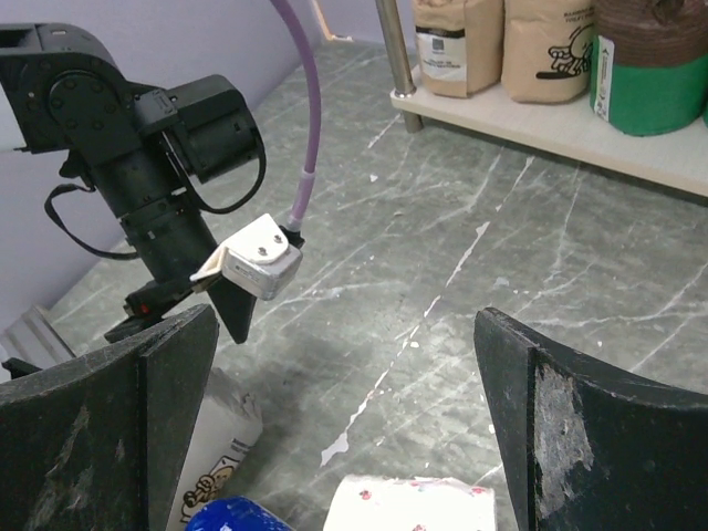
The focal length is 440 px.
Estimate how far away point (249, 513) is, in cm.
34.3
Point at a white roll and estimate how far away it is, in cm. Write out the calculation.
Pixel: (372, 503)
Endpoints: (332, 503), (493, 503)
Size in the image = 493 - 332 = 161 px
True size ≈ 11.3 cm
Depth = focal length * true size / size in the image = 440 * 11.3 / 161 = 30.9 cm
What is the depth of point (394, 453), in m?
0.41
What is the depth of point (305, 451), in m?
0.43
